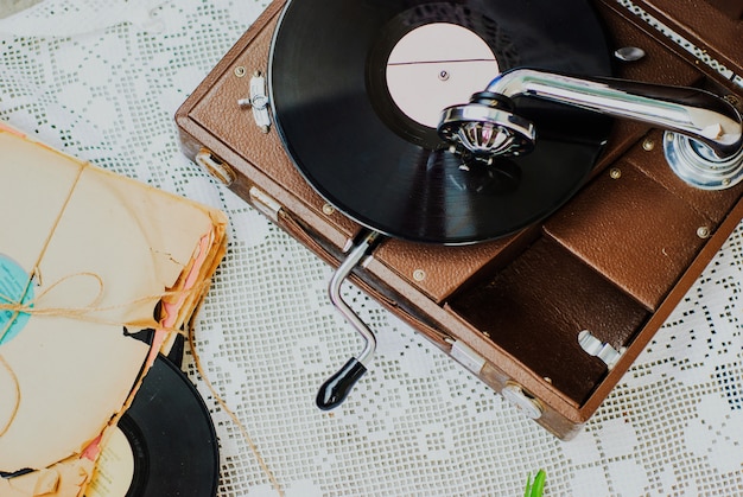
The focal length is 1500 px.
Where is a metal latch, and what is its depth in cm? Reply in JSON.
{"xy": [258, 102], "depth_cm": 115.1}
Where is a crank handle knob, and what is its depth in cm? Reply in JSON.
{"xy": [340, 384], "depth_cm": 114.4}
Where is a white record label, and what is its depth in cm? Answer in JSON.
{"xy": [438, 70], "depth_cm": 115.7}
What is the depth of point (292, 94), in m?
1.124
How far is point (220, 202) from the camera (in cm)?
124.5
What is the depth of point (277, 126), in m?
1.125
